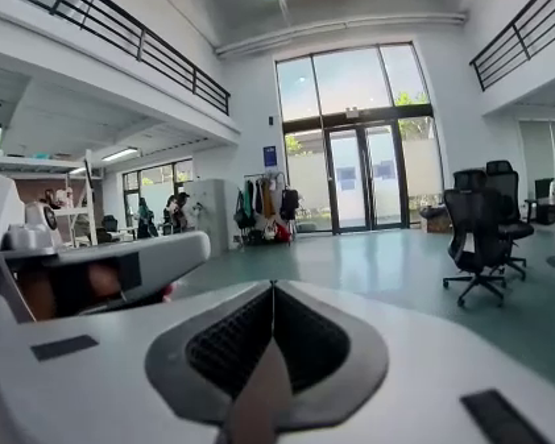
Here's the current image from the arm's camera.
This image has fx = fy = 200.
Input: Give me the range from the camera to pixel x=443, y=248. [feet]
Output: It's 8.8 ft away.
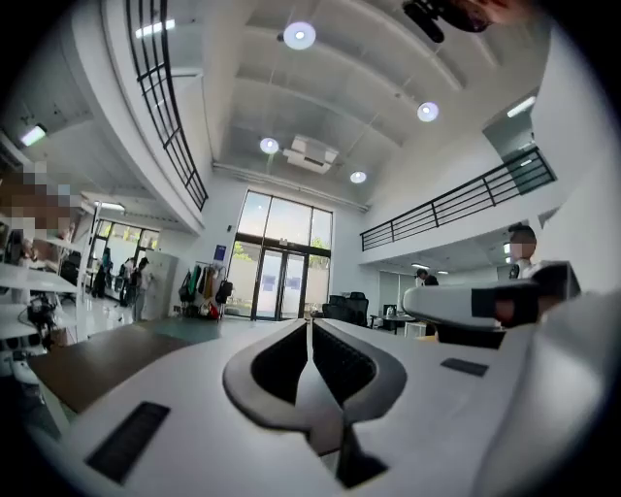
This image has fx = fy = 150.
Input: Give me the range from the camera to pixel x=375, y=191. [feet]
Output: It's 18.4 ft away.
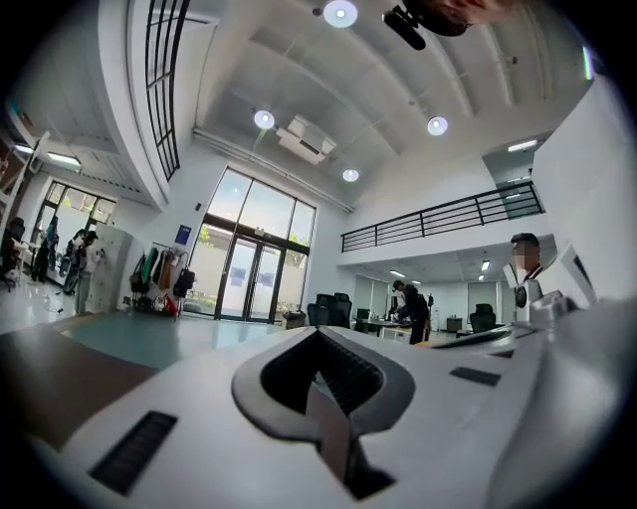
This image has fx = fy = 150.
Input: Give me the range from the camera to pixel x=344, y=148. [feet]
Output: It's 15.2 ft away.
